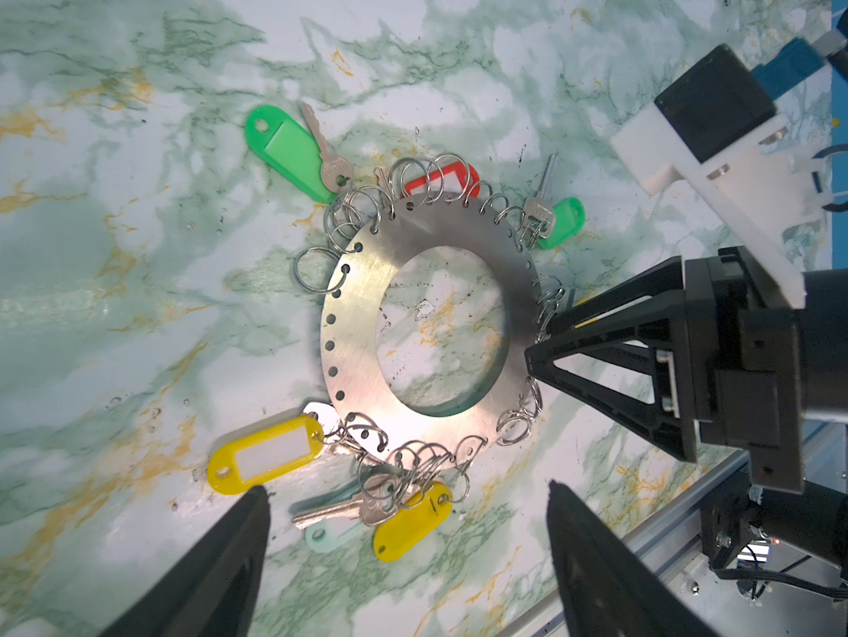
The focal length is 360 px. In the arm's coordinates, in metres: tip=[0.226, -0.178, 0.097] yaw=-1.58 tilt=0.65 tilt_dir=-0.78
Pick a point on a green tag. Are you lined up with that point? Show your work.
Green tag: pixel (279, 141)
Going straight down, the gripper lands at: (320, 412)
Gap right in the picture ≈ -0.017 m
Gap up in the picture ≈ 0.114 m
Picture right, in the arm's axes = (cos(yaw), sin(yaw)) = (cos(-1.58), sin(-1.58)) = (-0.009, -1.000)
Picture up, in the arm's axes = (-sin(yaw), cos(yaw)) = (1.000, -0.009)
Move = gap right × picture right + gap up × picture up = -0.017 × (-0.009, -1.000) + 0.114 × (1.000, -0.009) = (0.114, 0.016) m
Goal = tip + move = (0.226, -0.178) + (0.114, 0.016) = (0.340, -0.162) m
Distance to move = √(0.114² + 0.016²) = 0.115 m
Lined up (within 0.02 m)? 0.115 ≥ 0.02, so no
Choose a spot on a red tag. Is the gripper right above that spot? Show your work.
Red tag: pixel (454, 170)
Going straight down, the gripper lands at: (320, 412)
Gap right in the picture ≈ 0.074 m
Gap up in the picture ≈ 0.115 m
Picture right, in the arm's axes = (cos(yaw), sin(yaw)) = (cos(-1.58), sin(-1.58)) = (-0.009, -1.000)
Picture up, in the arm's axes = (-sin(yaw), cos(yaw)) = (1.000, -0.009)
Move = gap right × picture right + gap up × picture up = 0.074 × (-0.009, -1.000) + 0.115 × (1.000, -0.009) = (0.114, -0.075) m
Goal = tip + move = (0.226, -0.178) + (0.114, -0.075) = (0.340, -0.253) m
Distance to move = √(0.114² + (-0.075)²) = 0.136 m
Lined up (within 0.02 m)? 0.136 ≥ 0.02, so no
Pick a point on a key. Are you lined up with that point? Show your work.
Key: pixel (336, 170)
Going straight down, the gripper lands at: (320, 412)
Gap right in the picture ≈ 0.009 m
Gap up in the picture ≈ 0.106 m
Picture right, in the arm's axes = (cos(yaw), sin(yaw)) = (cos(-1.58), sin(-1.58)) = (-0.009, -1.000)
Picture up, in the arm's axes = (-sin(yaw), cos(yaw)) = (1.000, -0.009)
Move = gap right × picture right + gap up × picture up = 0.009 × (-0.009, -1.000) + 0.106 × (1.000, -0.009) = (0.106, -0.010) m
Goal = tip + move = (0.226, -0.178) + (0.106, -0.010) = (0.332, -0.188) m
Distance to move = √(0.106² + (-0.010)²) = 0.106 m
Lined up (within 0.02 m)? 0.106 ≥ 0.02, so no
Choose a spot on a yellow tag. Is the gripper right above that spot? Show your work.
Yellow tag: pixel (404, 530)
Going straight down, the gripper lands at: (320, 412)
Gap right in the picture ≈ 0.045 m
Gap up in the picture ≈ -0.066 m
Picture right, in the arm's axes = (cos(yaw), sin(yaw)) = (cos(-1.58), sin(-1.58)) = (-0.009, -1.000)
Picture up, in the arm's axes = (-sin(yaw), cos(yaw)) = (1.000, -0.009)
Move = gap right × picture right + gap up × picture up = 0.045 × (-0.009, -1.000) + (-0.066) × (1.000, -0.009) = (-0.066, -0.044) m
Goal = tip + move = (0.226, -0.178) + (-0.066, -0.044) = (0.160, -0.222) m
Distance to move = √((-0.066)² + (-0.044)²) = 0.079 m
Lined up (within 0.02 m)? 0.079 ≥ 0.02, so no
